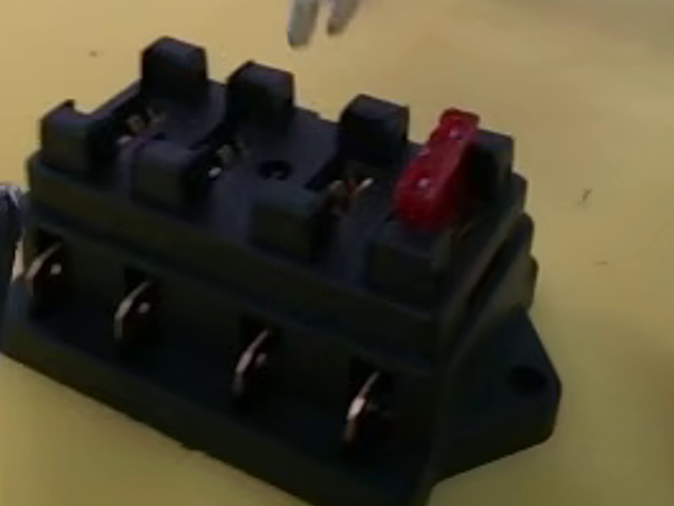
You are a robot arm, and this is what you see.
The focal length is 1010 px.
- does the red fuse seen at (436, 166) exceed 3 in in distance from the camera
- yes
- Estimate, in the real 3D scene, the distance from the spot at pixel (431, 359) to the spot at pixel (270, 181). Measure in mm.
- 31 mm
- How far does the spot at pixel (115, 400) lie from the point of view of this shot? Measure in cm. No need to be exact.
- 14 cm
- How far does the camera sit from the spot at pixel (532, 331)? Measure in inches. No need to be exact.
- 6 in
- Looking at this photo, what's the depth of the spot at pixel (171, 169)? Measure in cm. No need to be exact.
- 13 cm
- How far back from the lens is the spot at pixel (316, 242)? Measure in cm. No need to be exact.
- 12 cm
